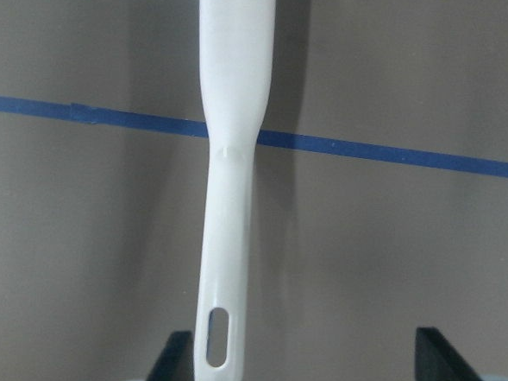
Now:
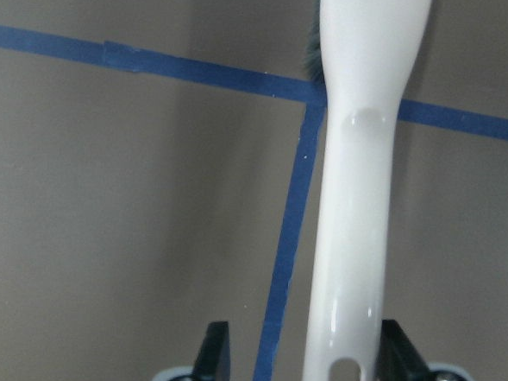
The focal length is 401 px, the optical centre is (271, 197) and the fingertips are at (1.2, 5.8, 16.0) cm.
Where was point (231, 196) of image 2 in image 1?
[166, 210]
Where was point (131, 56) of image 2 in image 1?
[90, 113]
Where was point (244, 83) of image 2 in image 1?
[171, 127]
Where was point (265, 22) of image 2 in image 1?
[183, 84]
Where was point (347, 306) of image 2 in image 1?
[219, 273]
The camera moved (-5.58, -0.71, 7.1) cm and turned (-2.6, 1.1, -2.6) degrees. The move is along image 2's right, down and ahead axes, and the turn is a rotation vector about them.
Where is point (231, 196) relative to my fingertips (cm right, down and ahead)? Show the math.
Match in image 1: (166, 210)
Lens distortion: small
Corrected for the turn = (166, 210) rotated by (2.6, -1.1, 2.6) degrees = (158, 187)
Shift in x = 158 − 231 = -73 px
Pixels from centre = 158 − 271 = -113 px
Depth = (focal length × move right − pixels from centre × move ahead) ÷ shift = (401 × (-5.58) − (-113) × 7.1) ÷ (-73) = (-2237.58 − (-802.3)) ÷ (-73) = -1435.28 ÷ (-73) = 19.7 cm
Right of the camera = (x − centre x) × depth ÷ focal length = (231 − 271) × 19.7 ÷ 401 = -2.0 cm
Down from the camera = (y − centre y) × depth ÷ focal length = (196 − 197) × 19.7 ÷ 401 = 0.0 cm
Offset = (right, down, depth) − fingertips = (-2.0, 0.0, 19.7) − (1.2, 5.8, 16.0) = (-3.2, -5.8, 3.7) cm
Between the fingers? no
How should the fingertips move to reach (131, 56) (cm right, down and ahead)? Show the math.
Match in image 1: (90, 113)
Lens distortion: small
Corrected for the turn = (90, 113) rotated by (2.6, -1.1, 2.6) degrees = (83, 84)
Shift in x = 83 − 131 = -48 px
Pixels from centre = 83 − 271 = -188 px
Depth = (focal length × move right − pixels from centre × move ahead) ÷ shift = (401 × (-5.58) − (-188) × 7.1) ÷ (-48) = (-2237.58 − (-1334.8)) ÷ (-48) = -902.78 ÷ (-48) = 18.8 cm
Right of the camera = (x − centre x) × depth ÷ focal length = (131 − 271) × 18.8 ÷ 401 = -6.6 cm
Down from the camera = (y − centre y) × depth ÷ focal length = (56 − 197) × 18.8 ÷ 401 = -6.6 cm
Offset = (right, down, depth) − fingertips = (-6.6, -6.6, 18.8) − (1.2, 5.8, 16.0) = (-7.8, -12.4, 2.8) cm
Between the fingers? no
